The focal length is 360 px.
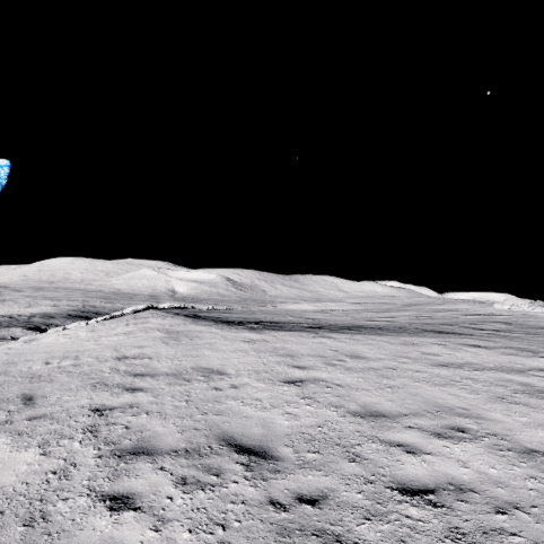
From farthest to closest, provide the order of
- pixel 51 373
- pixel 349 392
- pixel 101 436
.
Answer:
pixel 51 373
pixel 349 392
pixel 101 436

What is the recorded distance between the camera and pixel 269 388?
8156mm

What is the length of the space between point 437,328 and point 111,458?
14.4 metres

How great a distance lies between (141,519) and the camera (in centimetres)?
400

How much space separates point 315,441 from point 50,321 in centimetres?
7638

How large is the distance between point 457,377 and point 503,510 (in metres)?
5.06

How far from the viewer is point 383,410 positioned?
702 cm

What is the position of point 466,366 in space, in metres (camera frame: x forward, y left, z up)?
(9.86, -5.11, -2.53)

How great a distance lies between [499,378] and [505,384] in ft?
1.24

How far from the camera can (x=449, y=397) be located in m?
7.70

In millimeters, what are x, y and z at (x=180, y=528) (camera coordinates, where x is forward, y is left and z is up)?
(3882, 1004, -2785)

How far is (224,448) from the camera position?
560 centimetres

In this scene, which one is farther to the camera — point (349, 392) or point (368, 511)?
point (349, 392)

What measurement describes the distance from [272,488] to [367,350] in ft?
24.0

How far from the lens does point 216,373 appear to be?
933cm

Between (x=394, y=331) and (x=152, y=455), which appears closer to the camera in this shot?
(x=152, y=455)

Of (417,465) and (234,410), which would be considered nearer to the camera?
(417,465)

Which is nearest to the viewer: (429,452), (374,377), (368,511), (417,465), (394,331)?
(368,511)

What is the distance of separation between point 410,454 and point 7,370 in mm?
11811

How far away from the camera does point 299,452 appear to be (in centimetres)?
553

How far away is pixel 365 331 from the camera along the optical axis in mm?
14913

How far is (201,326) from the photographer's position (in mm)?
14954

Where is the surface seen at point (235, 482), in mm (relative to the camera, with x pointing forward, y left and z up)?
(4732, 494, -2768)
